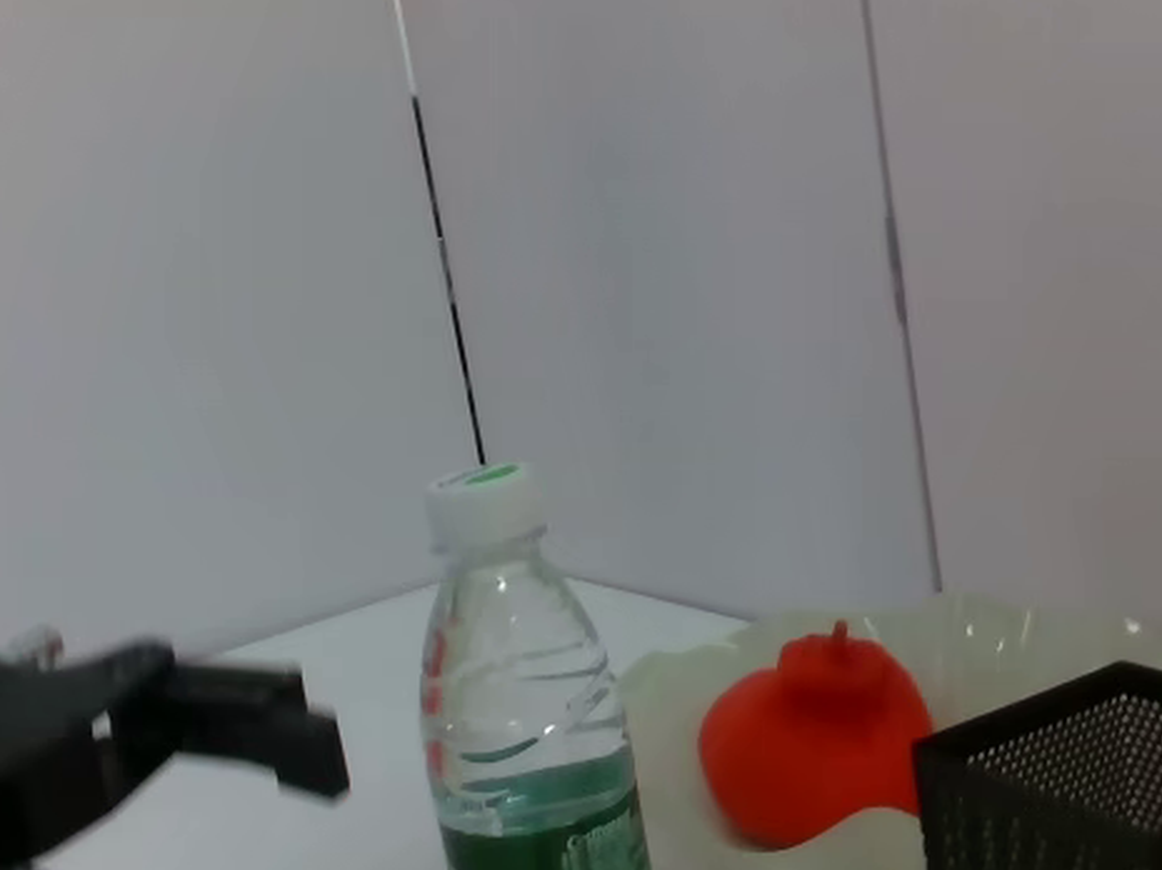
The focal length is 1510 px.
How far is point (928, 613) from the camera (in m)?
0.633
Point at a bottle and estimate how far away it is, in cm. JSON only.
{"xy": [538, 808], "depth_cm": 42.1}
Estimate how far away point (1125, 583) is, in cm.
62.3
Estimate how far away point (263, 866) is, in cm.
64.0
